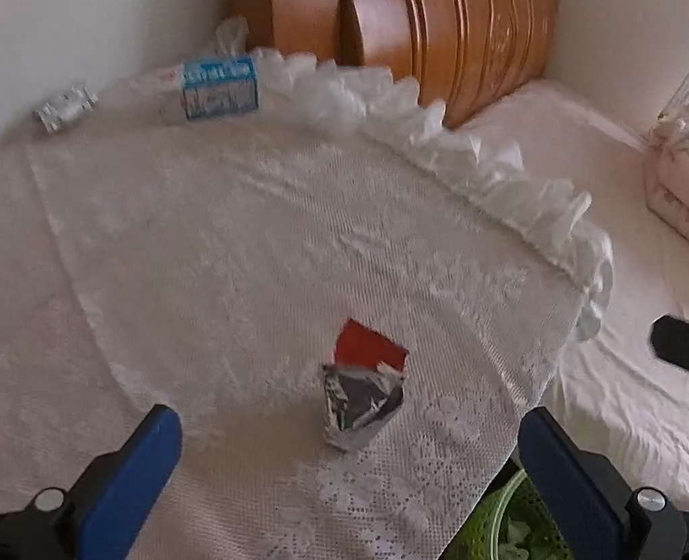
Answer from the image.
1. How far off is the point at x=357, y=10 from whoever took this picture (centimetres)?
54.1 cm.
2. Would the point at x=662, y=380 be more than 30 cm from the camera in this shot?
Yep.
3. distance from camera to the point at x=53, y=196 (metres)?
0.309 m.
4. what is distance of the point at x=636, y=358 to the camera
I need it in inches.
27.0 in.
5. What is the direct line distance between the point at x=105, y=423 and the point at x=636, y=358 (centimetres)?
88.0 cm.
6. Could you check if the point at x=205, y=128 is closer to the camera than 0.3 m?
Nope.
